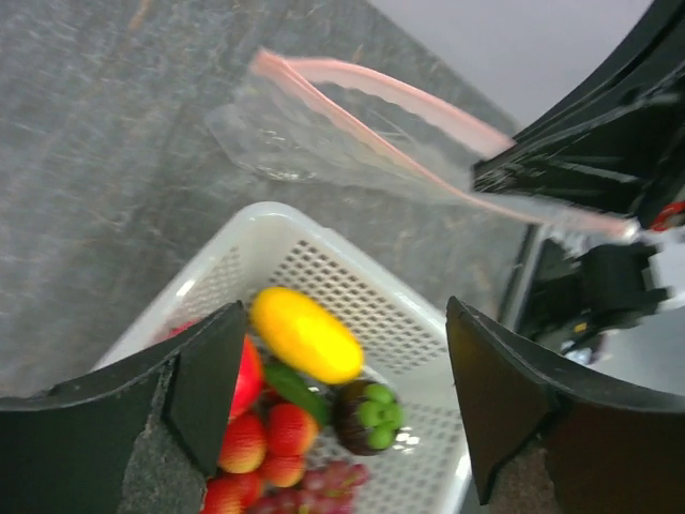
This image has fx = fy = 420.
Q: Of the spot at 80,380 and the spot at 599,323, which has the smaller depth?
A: spot at 80,380
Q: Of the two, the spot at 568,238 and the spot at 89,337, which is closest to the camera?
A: spot at 89,337
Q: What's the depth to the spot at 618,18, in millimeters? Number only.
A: 531
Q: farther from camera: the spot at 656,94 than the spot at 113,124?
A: no
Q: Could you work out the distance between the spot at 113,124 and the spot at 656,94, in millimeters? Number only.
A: 436
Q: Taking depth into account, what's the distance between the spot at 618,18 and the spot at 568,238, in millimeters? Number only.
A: 287
